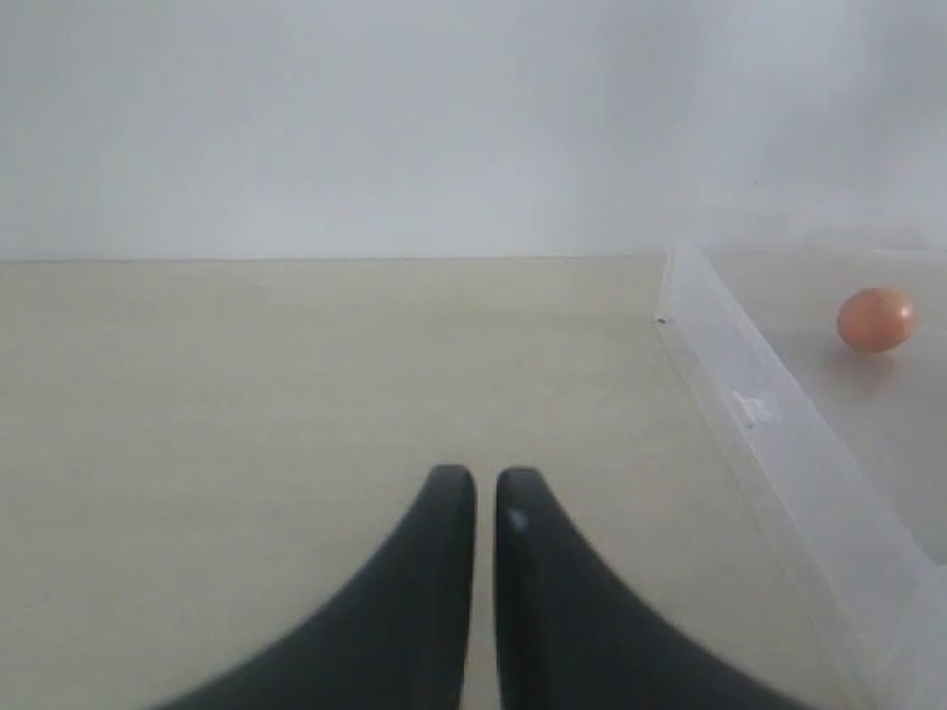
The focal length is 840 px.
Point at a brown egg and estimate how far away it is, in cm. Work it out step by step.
Location: (879, 320)
Edge pixels: (877, 289), (877, 352)
Size in the image = 352 - 289 = 63 px
Real size ~ 4.1 cm
Depth = focal length * real size / size in the image = 840 * 4.1 / 63 = 54.7 cm
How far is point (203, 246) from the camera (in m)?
0.66
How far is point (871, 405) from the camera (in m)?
0.51
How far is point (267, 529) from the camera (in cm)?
38.6
